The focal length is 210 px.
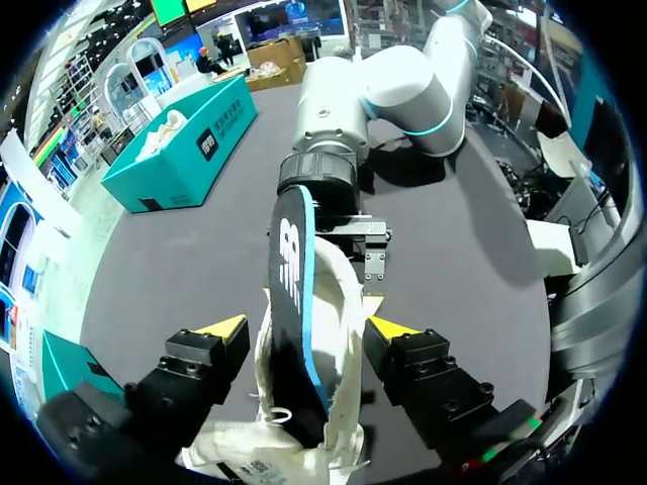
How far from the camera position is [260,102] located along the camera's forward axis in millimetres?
602

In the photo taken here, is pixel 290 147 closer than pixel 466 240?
No

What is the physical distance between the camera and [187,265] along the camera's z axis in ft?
0.998

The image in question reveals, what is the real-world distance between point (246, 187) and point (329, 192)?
256mm

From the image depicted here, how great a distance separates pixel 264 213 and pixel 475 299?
1.087 feet

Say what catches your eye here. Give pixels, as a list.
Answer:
- insole (294,274)
- shoe (344,334)

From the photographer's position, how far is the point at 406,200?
30.3 cm

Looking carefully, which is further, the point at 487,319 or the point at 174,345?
the point at 487,319

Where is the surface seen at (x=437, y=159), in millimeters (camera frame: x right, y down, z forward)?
(234, -159, 343)

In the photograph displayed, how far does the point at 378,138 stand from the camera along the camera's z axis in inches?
15.48

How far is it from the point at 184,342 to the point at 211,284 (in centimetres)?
23.8

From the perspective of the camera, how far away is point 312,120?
0.217 m

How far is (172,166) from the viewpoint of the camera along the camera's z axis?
0.281m

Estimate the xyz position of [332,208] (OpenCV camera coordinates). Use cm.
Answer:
(1.5, -3.0, 19.3)

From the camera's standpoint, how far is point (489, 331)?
184 mm

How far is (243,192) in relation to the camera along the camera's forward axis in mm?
366

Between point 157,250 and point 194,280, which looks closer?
point 194,280

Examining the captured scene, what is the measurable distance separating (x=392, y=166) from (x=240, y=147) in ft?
1.142
